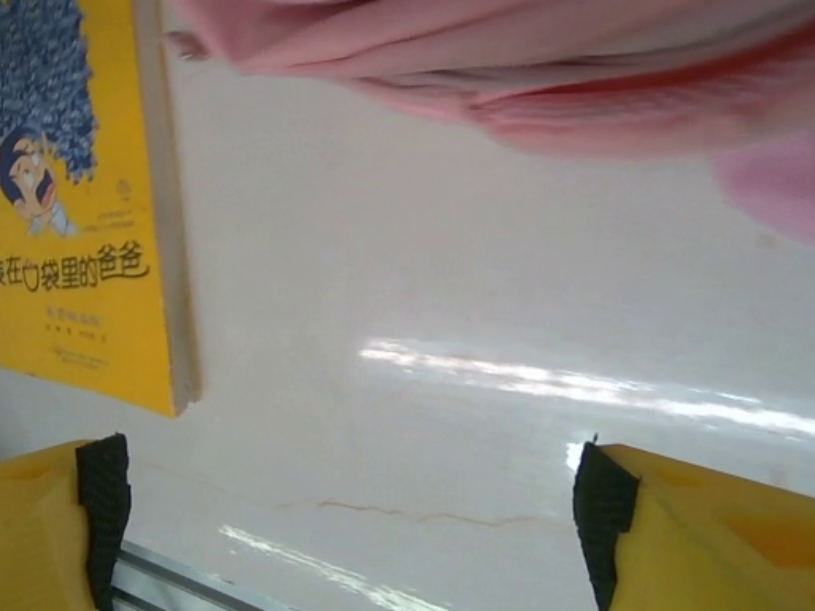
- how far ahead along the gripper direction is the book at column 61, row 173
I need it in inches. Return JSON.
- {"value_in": 7.8}
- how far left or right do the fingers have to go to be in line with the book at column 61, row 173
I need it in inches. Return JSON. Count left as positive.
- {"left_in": 5.2}
